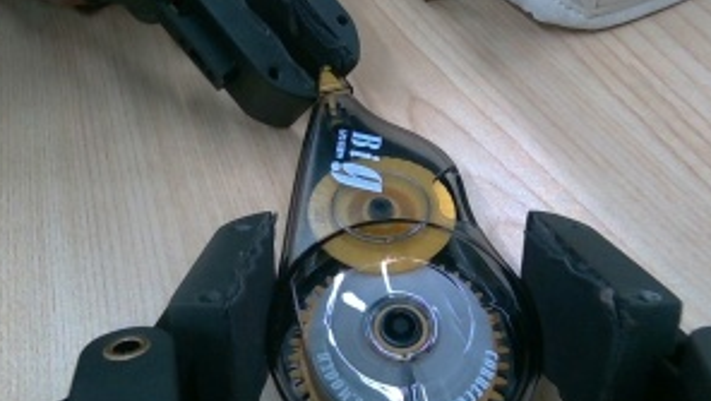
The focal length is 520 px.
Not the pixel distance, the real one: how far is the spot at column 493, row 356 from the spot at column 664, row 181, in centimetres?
Looks like 7 cm.
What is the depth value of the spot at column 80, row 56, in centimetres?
It's 19 cm away.
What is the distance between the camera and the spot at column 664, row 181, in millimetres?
120 mm or so.
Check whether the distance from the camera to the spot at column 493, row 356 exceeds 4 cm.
yep
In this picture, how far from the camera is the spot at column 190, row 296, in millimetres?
Roughly 67 mm from the viewpoint.
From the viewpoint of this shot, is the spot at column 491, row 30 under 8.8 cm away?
nope
